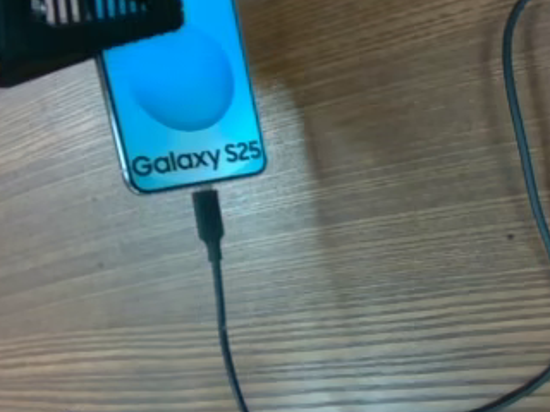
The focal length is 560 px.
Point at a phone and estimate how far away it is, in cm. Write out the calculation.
Location: (177, 84)
Opposite edges: (102, 73), (242, 44)
Size in pixels = √((242 − 102)² + (73 − 44)²) = 143 px
Physical size ≈ 6.4 cm
Depth = focal length × physical size ÷ size in pixels = 560 × 6.4 ÷ 143 = 25.1 cm
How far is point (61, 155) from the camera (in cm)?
36.6
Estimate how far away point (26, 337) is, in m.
0.410
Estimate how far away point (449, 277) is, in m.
0.286
